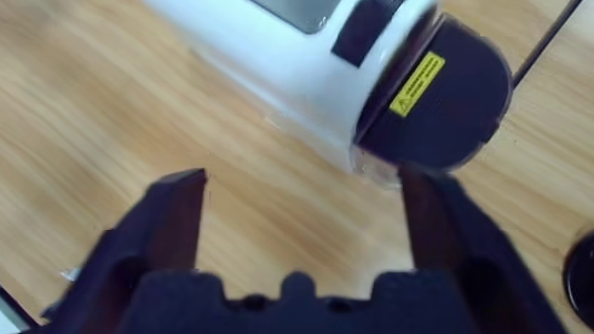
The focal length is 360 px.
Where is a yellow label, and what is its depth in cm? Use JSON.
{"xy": [430, 65], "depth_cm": 23.8}
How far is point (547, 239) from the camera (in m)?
0.368
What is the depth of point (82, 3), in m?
0.488
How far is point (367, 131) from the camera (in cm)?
24.1
